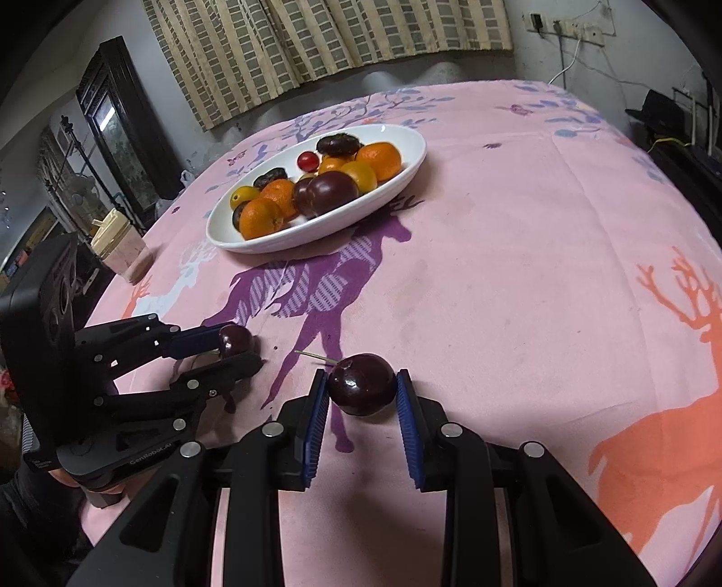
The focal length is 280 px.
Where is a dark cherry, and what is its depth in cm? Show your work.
Position in the image: (362, 384)
Endpoints: (351, 356), (372, 413)
Span in pixels = √((372 − 351)² + (413 − 356)²) = 61 px
Actual span ≈ 2.6 cm
Depth = focal length × actual span ÷ span in pixels = 280 × 2.6 ÷ 61 = 11.9 cm
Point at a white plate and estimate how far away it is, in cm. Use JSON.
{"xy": [302, 231], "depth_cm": 19.0}
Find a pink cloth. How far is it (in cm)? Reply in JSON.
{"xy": [507, 290], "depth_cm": 14.5}
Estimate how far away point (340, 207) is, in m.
0.185
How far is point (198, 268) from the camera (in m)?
0.283
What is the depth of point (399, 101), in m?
0.455
